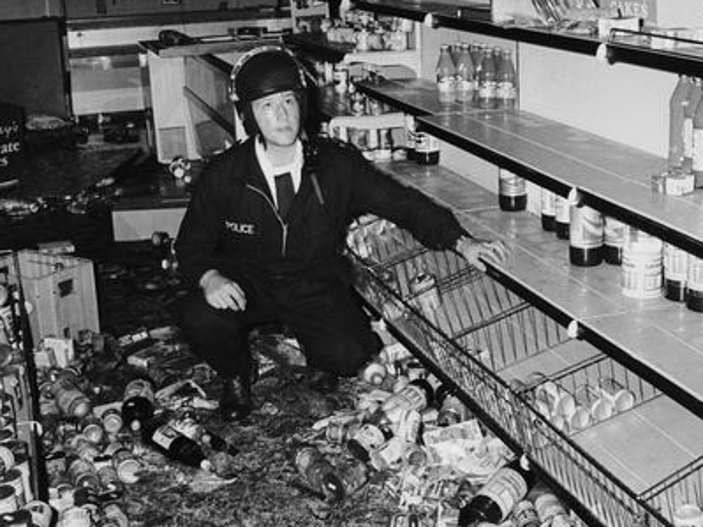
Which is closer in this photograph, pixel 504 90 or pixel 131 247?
pixel 504 90

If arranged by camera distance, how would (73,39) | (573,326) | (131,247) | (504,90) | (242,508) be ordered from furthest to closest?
1. (73,39)
2. (131,247)
3. (504,90)
4. (242,508)
5. (573,326)

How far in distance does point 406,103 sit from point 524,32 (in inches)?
58.3

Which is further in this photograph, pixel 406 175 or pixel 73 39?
pixel 73 39

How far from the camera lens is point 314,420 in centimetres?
495

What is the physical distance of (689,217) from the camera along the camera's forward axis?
3.14 m

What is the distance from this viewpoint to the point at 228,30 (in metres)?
11.7

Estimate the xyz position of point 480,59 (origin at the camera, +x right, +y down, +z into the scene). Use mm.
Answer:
(645, -1024, 5441)

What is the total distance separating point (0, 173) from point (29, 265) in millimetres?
4063

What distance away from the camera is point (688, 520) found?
9.65 ft

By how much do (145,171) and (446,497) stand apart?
20.0 feet

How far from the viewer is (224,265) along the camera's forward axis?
17.3 feet

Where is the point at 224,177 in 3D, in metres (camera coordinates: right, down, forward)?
(-0.58, -0.40, 5.09)

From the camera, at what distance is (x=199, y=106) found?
9121mm

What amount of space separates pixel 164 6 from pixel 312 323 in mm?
8189

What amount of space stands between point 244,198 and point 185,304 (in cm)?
56

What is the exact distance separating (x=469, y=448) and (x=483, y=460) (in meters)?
0.08

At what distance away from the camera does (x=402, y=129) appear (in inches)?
241

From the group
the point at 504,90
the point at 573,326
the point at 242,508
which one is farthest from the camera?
the point at 504,90

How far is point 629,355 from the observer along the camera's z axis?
3.25 meters

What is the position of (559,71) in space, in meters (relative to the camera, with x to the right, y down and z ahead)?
(0.90, -0.83, 4.68)

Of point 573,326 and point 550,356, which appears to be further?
point 550,356

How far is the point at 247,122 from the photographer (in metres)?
5.13
